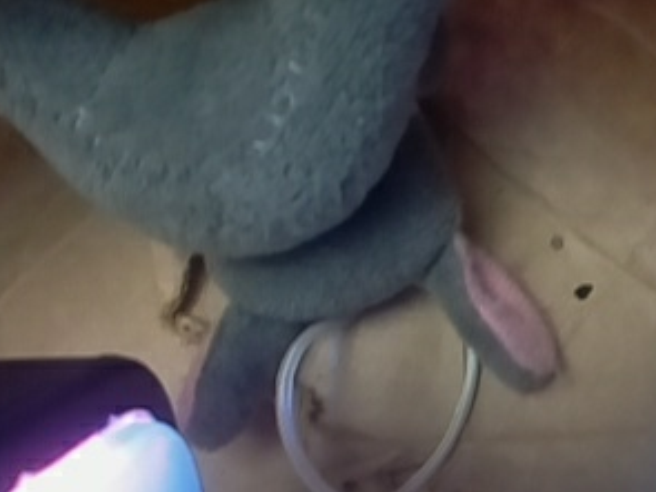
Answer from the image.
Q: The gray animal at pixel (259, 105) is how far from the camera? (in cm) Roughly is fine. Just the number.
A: 9
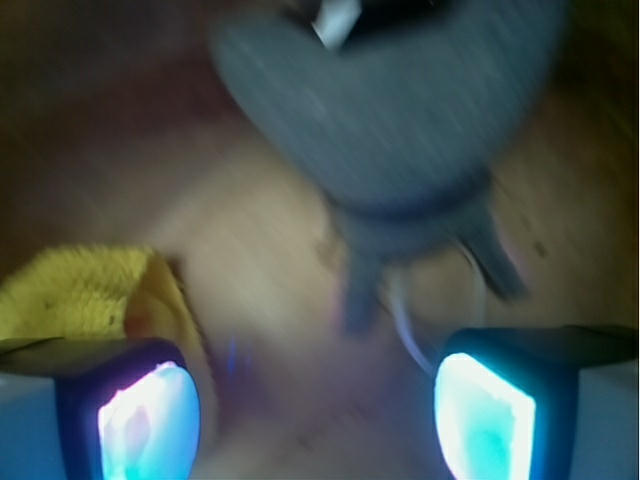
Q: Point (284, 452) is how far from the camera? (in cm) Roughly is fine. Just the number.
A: 9
